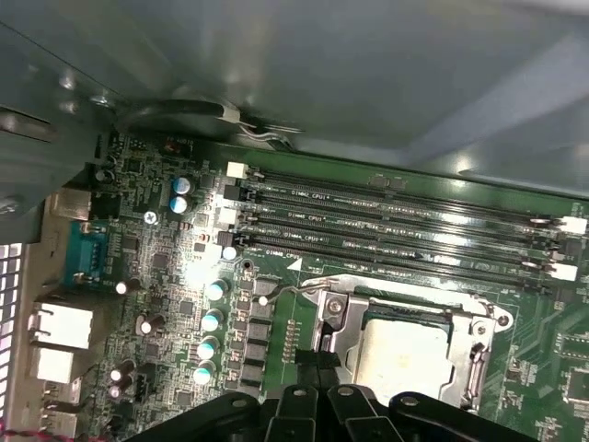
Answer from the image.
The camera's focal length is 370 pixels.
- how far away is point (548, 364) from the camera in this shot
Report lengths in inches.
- 7.0 in
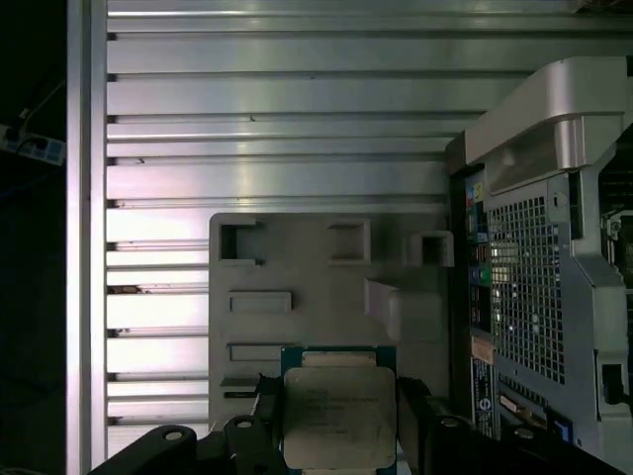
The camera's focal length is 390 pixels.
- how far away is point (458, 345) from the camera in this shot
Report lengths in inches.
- 13.8 in
